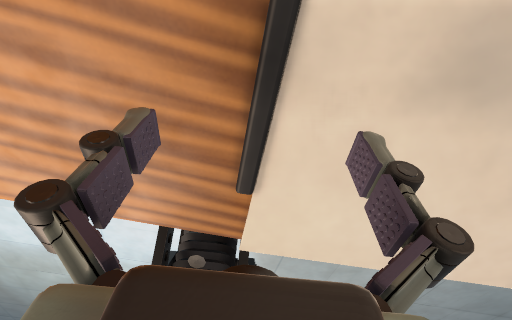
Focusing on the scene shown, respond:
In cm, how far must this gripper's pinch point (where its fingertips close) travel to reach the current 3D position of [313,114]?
5.5

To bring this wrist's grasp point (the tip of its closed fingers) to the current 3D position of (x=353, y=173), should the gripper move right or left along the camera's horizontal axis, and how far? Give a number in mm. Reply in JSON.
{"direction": "right", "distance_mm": 52}

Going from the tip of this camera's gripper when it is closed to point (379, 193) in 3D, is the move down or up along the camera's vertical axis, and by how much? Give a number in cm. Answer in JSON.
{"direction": "down", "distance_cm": 2.7}

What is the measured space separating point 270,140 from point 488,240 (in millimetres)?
247

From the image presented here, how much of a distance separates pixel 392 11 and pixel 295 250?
230 mm

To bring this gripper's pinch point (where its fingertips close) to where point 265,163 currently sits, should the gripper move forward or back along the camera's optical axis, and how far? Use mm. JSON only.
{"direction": "forward", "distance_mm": 62}

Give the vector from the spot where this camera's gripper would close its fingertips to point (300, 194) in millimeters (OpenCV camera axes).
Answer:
(39, 43, 82)

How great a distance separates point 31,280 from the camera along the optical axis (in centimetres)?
211.0

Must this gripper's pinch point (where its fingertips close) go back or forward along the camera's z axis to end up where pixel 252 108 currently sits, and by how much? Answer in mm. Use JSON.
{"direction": "forward", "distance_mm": 28}

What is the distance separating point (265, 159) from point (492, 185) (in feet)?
0.612

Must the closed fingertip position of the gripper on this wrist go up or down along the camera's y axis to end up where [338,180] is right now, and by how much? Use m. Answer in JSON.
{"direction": "down", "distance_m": 0.030}

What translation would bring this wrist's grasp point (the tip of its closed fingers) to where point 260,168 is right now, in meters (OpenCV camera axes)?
(0.004, 0.020, 0.066)

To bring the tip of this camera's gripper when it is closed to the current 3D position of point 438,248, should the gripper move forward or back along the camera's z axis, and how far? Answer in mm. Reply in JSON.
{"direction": "back", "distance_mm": 59}

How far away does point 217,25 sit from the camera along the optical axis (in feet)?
0.473

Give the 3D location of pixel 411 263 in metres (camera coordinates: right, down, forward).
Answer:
(0.046, 0.031, 0.074)

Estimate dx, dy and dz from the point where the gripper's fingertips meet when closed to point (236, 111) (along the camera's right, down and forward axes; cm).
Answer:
(-1.4, -2.1, 3.8)

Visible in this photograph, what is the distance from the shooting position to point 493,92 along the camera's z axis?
0.518 ft

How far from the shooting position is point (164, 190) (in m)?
0.231

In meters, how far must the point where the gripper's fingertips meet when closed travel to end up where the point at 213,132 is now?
0.060

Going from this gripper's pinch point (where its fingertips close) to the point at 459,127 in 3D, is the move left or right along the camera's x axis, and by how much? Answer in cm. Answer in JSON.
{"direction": "right", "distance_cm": 14.1}
